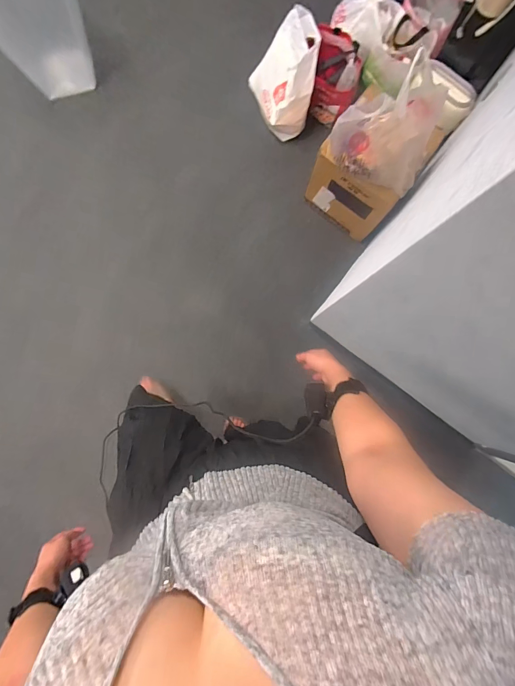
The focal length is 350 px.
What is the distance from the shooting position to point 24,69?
4.333 ft

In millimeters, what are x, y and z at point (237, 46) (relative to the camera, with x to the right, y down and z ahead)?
(-98, -1426, 1666)

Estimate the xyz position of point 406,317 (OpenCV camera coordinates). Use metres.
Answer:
(0.353, -0.061, 0.823)

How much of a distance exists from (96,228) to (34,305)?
16.52 inches

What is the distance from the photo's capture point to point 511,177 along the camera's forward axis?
0.357 m

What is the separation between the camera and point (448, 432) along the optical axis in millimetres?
1274

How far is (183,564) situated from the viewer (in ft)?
0.779

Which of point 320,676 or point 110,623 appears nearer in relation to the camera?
point 320,676

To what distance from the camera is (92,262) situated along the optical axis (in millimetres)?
1486

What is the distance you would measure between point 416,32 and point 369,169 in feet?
2.407

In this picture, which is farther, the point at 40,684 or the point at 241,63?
the point at 241,63

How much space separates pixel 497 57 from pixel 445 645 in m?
2.132

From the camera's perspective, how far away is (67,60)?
53.10 inches

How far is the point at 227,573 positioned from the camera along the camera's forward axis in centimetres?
22.2

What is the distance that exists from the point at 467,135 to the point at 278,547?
1.235 metres

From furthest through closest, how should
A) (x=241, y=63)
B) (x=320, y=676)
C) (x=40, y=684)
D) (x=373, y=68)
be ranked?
(x=241, y=63)
(x=373, y=68)
(x=40, y=684)
(x=320, y=676)

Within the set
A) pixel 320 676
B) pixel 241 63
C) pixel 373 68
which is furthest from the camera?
pixel 241 63

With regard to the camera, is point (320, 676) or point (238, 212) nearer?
point (320, 676)

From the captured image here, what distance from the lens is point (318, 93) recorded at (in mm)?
1348

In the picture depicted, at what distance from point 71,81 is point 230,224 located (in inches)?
33.79

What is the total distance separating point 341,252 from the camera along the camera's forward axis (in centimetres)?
141.0

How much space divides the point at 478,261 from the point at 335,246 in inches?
37.28

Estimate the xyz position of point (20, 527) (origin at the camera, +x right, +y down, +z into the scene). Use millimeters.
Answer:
(-932, 728, 1366)
